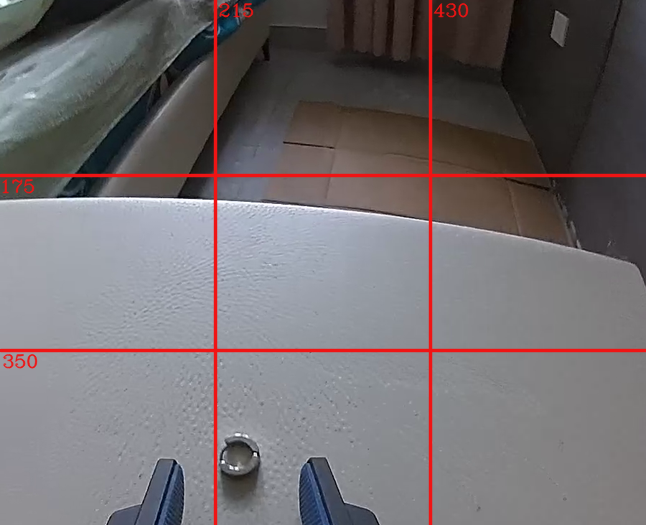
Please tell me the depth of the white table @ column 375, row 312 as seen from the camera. Somewhere near 162 millimetres.
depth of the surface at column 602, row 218 756 millimetres or so.
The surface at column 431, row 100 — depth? Roughly 1266 millimetres.
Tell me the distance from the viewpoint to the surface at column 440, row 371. About 146 millimetres.
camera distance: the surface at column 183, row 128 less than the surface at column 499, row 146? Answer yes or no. yes
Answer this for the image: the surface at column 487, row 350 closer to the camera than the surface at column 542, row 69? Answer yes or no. yes
